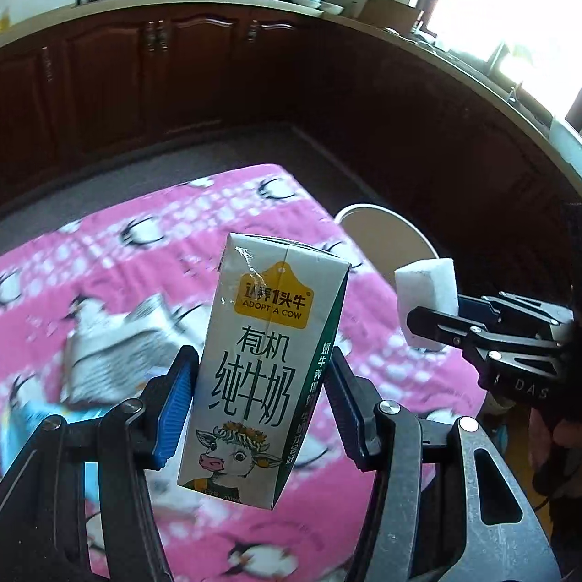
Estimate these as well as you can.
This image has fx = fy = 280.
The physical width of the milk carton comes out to 5cm.
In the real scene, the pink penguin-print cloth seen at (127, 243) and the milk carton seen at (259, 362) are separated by 26cm, point to point.
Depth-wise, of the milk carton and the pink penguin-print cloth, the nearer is the milk carton.
